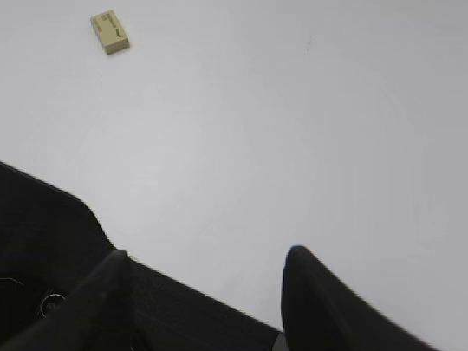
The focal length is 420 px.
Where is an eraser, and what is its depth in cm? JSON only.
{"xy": [112, 35], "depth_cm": 35.2}
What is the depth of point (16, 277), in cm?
90.1
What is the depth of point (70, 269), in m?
0.972
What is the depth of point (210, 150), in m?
0.334
